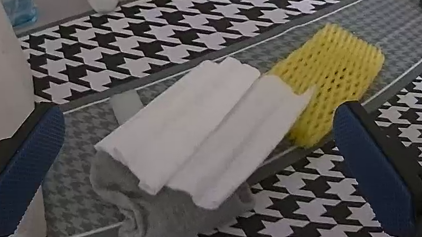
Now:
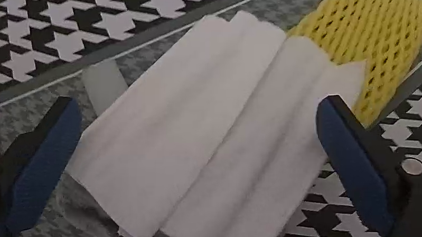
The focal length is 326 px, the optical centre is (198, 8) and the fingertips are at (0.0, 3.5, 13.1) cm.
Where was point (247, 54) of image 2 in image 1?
[230, 84]
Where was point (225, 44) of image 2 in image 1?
[216, 78]
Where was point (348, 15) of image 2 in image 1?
[311, 61]
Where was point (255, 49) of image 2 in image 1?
[236, 82]
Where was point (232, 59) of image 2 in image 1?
[219, 87]
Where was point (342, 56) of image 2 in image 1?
[303, 90]
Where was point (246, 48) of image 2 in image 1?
[229, 82]
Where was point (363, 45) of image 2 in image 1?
[320, 82]
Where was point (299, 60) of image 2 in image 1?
[268, 91]
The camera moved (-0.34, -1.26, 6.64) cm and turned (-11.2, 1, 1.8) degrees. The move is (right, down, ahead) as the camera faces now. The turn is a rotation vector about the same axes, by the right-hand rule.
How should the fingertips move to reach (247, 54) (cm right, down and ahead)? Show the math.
Same point in image 1: (230, 84)
Lens distortion: small
Without the rotation = (230, 84) rotated by (11.2, -1, -1.8) degrees = (225, 18)
Parallax in y = 18 - 54 = -36 px
Pixels from centre = 18 - 8 = 10 px
Depth = (focal length * move down - pixels from centre * move ahead) / parallax = (326 * (-1.26) - 10 * 6.64) / (-36) = (-410.76 - 66.4) / (-36) = -477.16 / (-36) = 13.3 cm
Right of the camera = (x - centre x) * depth / focal length = (247 - 198) * 13.3 / 326 = 2.0 cm
Down from the camera = (y - centre y) * depth / focal length = (54 - 8) * 13.3 / 326 = 1.9 cm
From the fingertips = (right, down, depth) - fingertips = (2.0, 1.9, 13.3) - (0.0, 3.5, 13.1) = (2.0, -1.6, 0.2) cm
Between the fingers? maybe
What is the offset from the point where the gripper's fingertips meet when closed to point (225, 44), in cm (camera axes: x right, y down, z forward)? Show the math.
Same point in image 1: (216, 78)
Lens distortion: small
Without the rotation = (216, 78) rotated by (11.2, -1, -1.8) degrees = (211, 13)
Parallax in y = 13 - 44 = -31 px
Pixels from centre = 13 - 8 = 5 px
Depth = (focal length * move down - pixels from centre * move ahead) / parallax = (326 * (-1.26) - 5 * 6.64) / (-31) = (-410.76 - 33.2) / (-31) = -443.96 / (-31) = 14.3 cm
Right of the camera = (x - centre x) * depth / focal length = (225 - 198) * 14.3 / 326 = 1.2 cm
Down from the camera = (y - centre y) * depth / focal length = (44 - 8) * 14.3 / 326 = 1.6 cm
From the fingertips = (right, down, depth) - fingertips = (1.2, 1.6, 14.3) - (0.0, 3.5, 13.1) = (1.2, -1.9, 1.2) cm
Between the fingers? no
